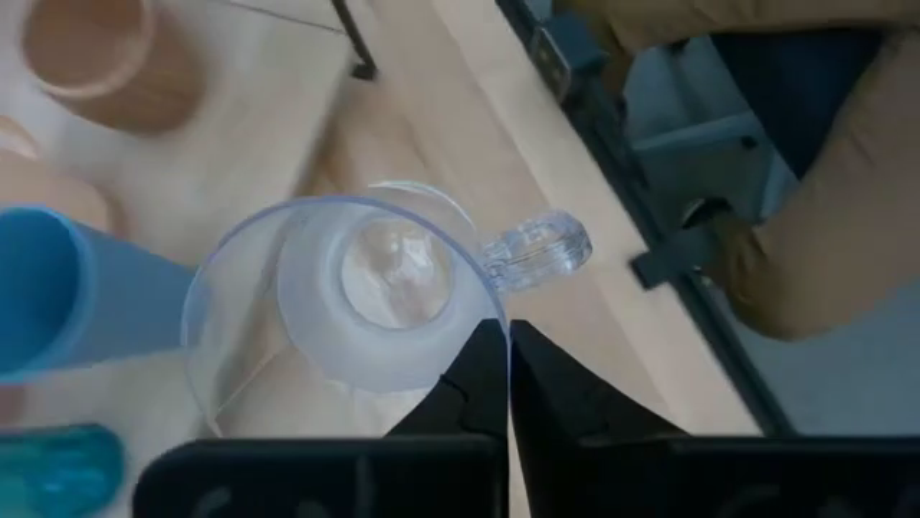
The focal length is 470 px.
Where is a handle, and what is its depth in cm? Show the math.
Location: (541, 251)
Opposite edges: (524, 221), (547, 279)
Span in the image = sqrt((547 - 524)**2 + (279 - 221)**2) = 62 px
Actual span ~ 1.9 cm
Depth = focal length * actual span / span in the image = 470 * 1.9 / 62 = 14.4 cm
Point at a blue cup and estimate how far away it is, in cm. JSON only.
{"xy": [91, 292], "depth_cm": 20.5}
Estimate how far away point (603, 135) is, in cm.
34.4
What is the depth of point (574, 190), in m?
0.342
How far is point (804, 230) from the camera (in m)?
0.535
